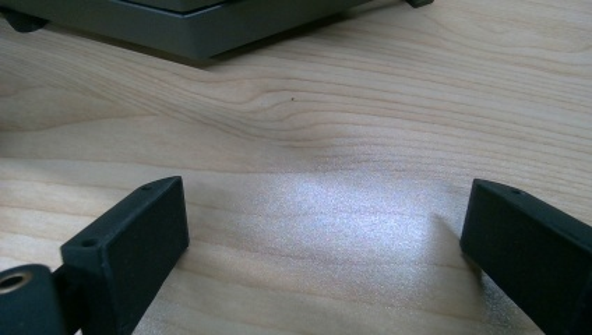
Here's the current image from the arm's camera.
* **viewer distance to point <21, 151>:** 3 in
* **closest to lens, point <74, 56> or point <317, 224>:** point <317, 224>
* **dist point <74, 56> to point <317, 224>:** 4 in
* **point <451, 236> range from camera:** 3 in
* **distance camera to point <321, 226>:** 3 in
* **depth of point <427, 180>:** 3 in
* **point <427, 180> → point <21, 151> length:** 4 in
* **measured depth of point <260, 69>:** 4 in
